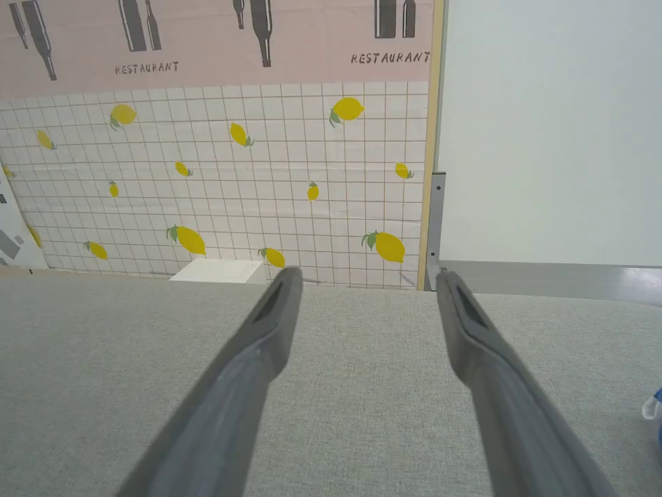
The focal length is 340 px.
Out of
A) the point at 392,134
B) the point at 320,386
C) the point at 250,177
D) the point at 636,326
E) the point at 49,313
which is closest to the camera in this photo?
the point at 320,386

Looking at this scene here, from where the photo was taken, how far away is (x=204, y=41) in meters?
0.81

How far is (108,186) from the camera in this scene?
40.77 inches

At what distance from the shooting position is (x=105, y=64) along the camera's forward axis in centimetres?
88.2

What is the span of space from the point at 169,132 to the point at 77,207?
43.3 cm

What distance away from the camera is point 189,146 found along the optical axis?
93.2 centimetres

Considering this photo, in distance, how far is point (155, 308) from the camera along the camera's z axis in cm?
43.1

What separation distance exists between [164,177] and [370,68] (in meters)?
0.64

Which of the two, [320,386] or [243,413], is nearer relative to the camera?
[243,413]

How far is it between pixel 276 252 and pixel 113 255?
564mm

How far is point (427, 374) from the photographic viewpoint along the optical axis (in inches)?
11.61

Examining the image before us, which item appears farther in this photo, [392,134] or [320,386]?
[392,134]

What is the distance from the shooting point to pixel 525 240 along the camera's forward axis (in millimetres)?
1014

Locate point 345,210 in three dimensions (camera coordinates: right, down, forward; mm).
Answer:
(40, -101, 916)

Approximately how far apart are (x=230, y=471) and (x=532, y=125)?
106.3 cm

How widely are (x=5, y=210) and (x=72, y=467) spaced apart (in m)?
1.30

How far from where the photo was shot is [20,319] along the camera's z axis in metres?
0.43

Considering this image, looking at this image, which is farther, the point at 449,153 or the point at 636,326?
the point at 449,153

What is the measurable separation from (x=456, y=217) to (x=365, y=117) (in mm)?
435

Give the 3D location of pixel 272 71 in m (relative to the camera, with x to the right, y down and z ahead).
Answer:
(-0.136, -0.418, 0.811)

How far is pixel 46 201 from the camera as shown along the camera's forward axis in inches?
43.56

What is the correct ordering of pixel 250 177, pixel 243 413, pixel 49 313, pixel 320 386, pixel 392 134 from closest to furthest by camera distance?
pixel 243 413, pixel 320 386, pixel 49 313, pixel 392 134, pixel 250 177

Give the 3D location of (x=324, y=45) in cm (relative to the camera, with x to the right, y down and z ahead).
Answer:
(-1.4, -45.8, 76.6)
